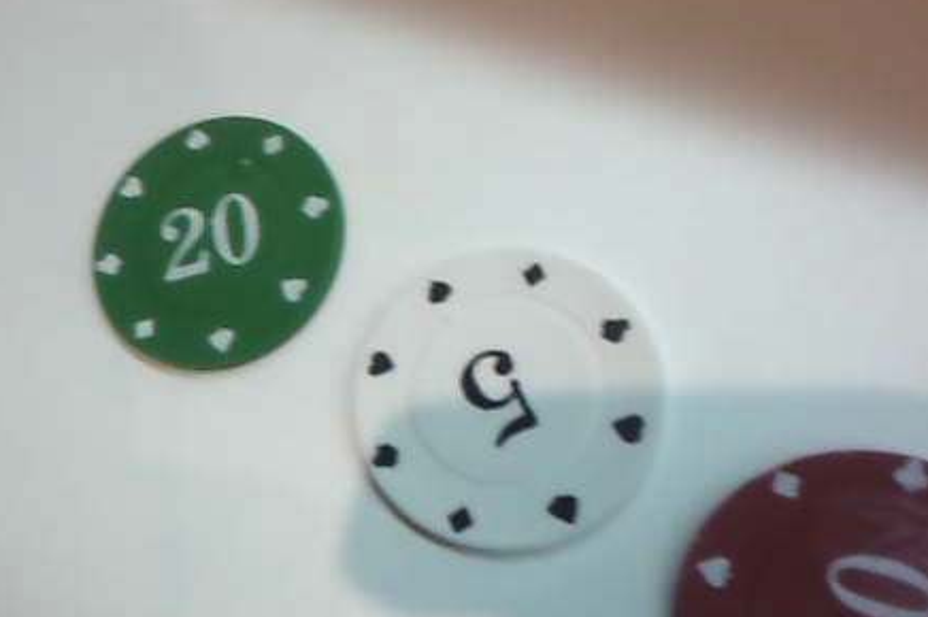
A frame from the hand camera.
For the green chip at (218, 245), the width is 38 mm.
